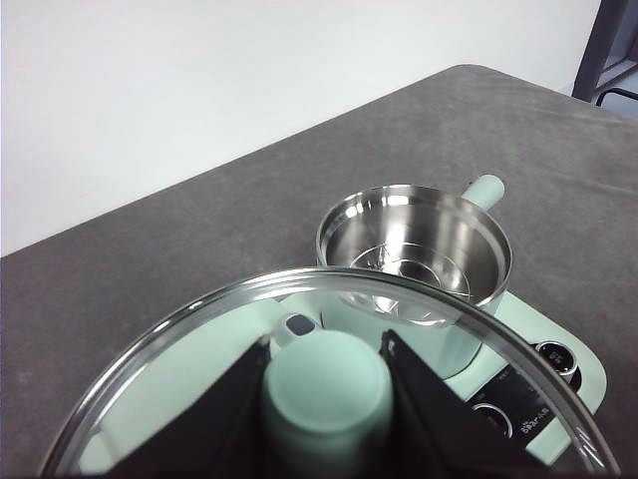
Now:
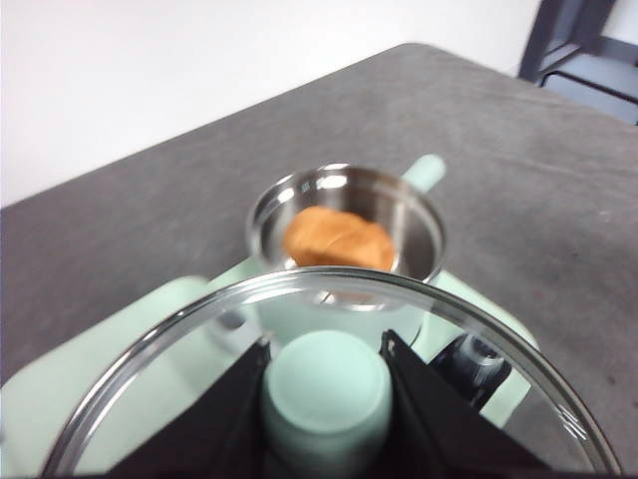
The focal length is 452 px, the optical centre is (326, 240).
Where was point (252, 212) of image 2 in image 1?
[320, 226]
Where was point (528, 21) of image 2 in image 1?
[584, 40]
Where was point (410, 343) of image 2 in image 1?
[473, 359]
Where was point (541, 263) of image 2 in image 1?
[604, 285]
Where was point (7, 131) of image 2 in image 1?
[94, 152]
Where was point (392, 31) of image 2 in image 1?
[446, 54]
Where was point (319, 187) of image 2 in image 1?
[383, 204]
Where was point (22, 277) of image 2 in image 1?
[104, 285]
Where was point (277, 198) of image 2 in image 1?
[344, 213]
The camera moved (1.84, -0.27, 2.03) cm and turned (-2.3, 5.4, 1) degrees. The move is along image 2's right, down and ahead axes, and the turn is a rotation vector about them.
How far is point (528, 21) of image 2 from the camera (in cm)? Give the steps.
Match in image 1: (584, 40)
Lens distortion: small
Without the rotation = (584, 40) rotated by (2.3, -5.4, -1) degrees = (531, 24)
Shift in x = 531 − 528 = 3 px, too small to triangulate
Depth ≈ 134.8 cm
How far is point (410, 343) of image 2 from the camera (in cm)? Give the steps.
Match in image 1: (473, 359)
Lens distortion: small
Without the rotation = (473, 359) rotated by (2.3, -5.4, -1) degrees = (428, 335)
Shift in x = 428 − 410 = 18 px
Pixels from centre = 428 − 326 = 102 px
Depth = (focal length × move right − pixels from centre × move ahead) ÷ shift = (452 × 1.84 − 102 × 2.03) ÷ 18 = (831.68 − 207.06) ÷ 18 = 624.62 ÷ 18 = 34.7 cm
